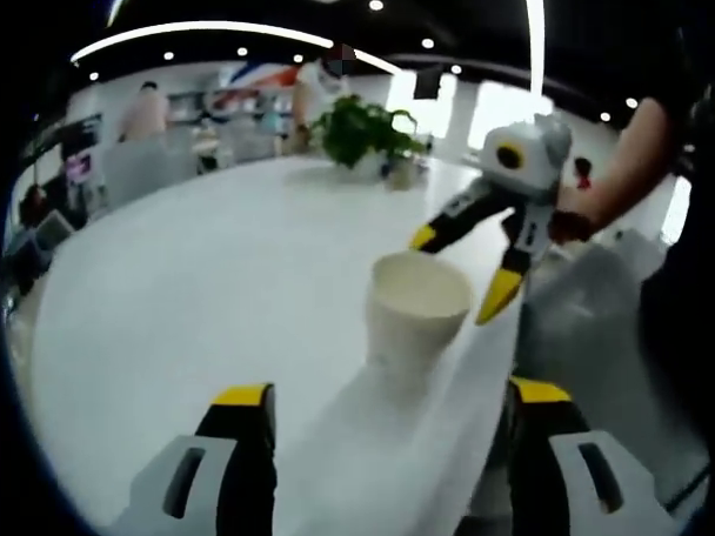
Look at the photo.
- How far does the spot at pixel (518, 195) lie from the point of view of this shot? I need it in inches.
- Around 7.6 in
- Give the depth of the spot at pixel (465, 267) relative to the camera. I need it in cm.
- Around 40.6 cm
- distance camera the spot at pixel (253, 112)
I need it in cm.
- Around 380.2 cm
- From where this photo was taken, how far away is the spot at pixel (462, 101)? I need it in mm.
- Around 4122 mm
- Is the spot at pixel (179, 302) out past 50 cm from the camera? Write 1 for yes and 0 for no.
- 0
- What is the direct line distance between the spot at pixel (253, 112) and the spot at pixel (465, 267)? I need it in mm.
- Around 5029 mm
